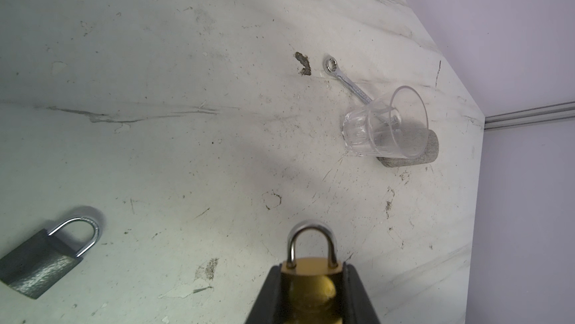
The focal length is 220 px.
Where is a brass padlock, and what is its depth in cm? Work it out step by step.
Location: (311, 276)
Endpoints: (282, 276), (341, 276)
Size in pixels = 341 - 282 = 59 px
Physical size: about 2.3 cm
Distance from the camera = focal length * physical size / size in pixels = 220 * 2.3 / 59 = 8.6 cm
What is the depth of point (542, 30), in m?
0.441
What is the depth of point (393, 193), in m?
0.390
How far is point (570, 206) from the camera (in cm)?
50.7
